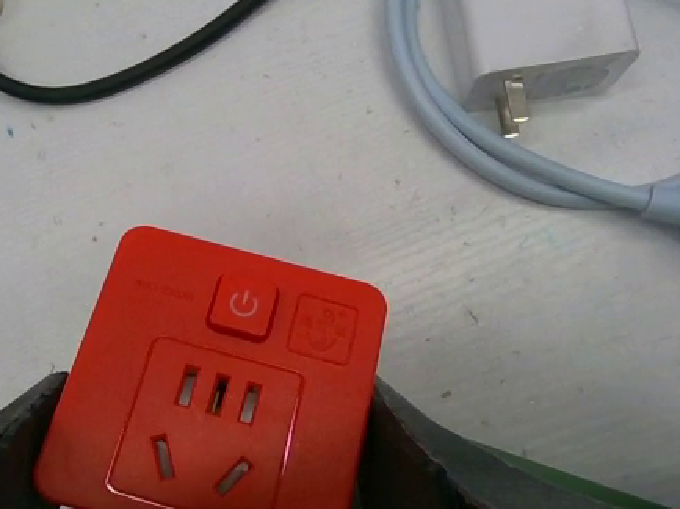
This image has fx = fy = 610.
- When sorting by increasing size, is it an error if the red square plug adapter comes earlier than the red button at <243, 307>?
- Yes
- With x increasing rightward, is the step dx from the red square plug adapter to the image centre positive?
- Yes
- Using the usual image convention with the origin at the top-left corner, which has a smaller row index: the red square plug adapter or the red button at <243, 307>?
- The red button
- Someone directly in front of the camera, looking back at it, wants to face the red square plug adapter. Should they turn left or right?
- Right
